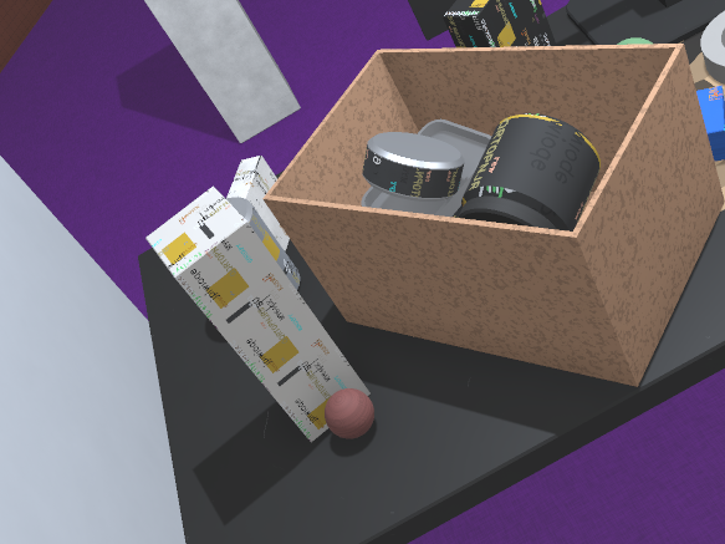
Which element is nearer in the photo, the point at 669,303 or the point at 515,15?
the point at 669,303

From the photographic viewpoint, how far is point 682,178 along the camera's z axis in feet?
2.467

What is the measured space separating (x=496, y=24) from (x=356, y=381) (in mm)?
350

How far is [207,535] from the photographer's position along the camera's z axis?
825 mm

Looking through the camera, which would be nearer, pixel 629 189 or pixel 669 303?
pixel 629 189

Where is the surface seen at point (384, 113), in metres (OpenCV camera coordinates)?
(0.022, -0.153, 0.926)

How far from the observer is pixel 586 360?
75.0cm

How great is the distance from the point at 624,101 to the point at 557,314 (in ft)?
0.655

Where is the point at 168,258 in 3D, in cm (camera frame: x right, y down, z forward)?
(-14.7, -1.0, 72.4)

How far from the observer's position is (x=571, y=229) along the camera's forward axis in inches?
28.59

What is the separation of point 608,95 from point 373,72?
227 millimetres

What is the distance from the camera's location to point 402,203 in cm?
87.2

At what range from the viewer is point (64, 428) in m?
0.846

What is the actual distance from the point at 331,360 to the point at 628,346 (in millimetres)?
246

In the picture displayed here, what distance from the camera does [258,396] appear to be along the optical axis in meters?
0.915

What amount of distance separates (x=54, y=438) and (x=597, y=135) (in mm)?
538

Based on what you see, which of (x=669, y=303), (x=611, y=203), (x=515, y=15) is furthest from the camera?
(x=515, y=15)

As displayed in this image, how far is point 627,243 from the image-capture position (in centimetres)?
69.3

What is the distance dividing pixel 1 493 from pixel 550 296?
1.392 feet

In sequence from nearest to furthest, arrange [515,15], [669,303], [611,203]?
[611,203]
[669,303]
[515,15]

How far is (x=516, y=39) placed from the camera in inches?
35.68

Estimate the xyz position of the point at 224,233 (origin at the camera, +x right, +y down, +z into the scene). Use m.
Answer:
(-0.103, -0.029, 0.714)
